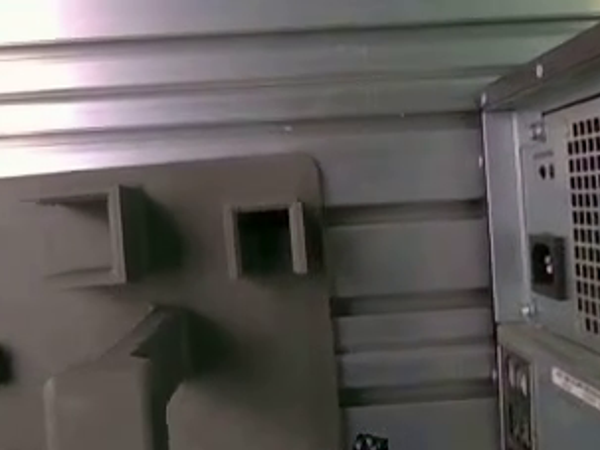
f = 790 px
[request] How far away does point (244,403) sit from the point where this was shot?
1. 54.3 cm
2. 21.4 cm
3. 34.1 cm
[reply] 3
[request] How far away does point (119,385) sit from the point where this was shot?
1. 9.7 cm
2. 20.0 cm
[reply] 2
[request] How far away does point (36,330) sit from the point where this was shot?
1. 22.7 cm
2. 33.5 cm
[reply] 2
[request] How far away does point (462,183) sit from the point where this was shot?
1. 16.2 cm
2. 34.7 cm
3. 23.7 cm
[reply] 2
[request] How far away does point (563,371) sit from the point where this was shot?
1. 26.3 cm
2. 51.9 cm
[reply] 1
